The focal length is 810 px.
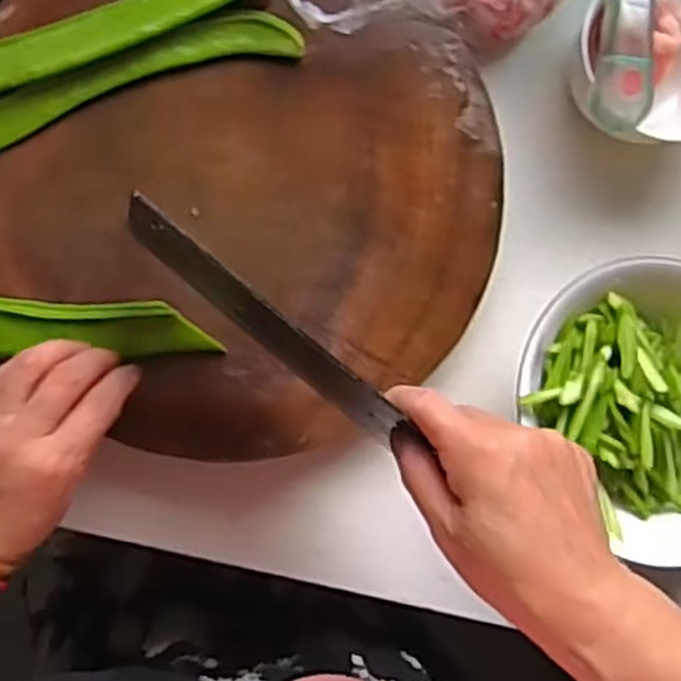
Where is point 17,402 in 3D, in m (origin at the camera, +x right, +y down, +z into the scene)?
(-0.160, 0.030, 0.388)

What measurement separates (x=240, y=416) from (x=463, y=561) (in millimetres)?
170

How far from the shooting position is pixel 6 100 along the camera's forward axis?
44.2 cm

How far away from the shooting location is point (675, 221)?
21.90 inches

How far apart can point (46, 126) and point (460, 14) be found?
269 mm

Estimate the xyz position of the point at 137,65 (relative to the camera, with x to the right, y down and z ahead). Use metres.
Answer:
(-0.120, -0.163, 0.457)

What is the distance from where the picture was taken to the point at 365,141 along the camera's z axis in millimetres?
493

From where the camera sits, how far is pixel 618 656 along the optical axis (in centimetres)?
33.4

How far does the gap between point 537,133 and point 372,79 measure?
0.144 metres

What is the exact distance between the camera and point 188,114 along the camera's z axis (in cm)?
47.4

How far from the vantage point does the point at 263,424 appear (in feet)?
1.575

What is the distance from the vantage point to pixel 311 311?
19.12 inches

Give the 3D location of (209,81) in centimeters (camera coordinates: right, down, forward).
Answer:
(-8.1, -15.9, 47.8)

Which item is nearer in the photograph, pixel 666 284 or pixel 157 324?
pixel 157 324

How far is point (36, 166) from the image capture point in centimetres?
45.5

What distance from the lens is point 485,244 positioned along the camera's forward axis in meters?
0.511

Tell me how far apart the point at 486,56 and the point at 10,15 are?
0.305 metres

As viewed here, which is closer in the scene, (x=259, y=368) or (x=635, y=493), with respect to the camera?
(x=259, y=368)

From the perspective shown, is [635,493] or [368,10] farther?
[635,493]

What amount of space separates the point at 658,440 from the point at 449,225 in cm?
17.7

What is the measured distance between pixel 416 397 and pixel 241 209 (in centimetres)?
17.2
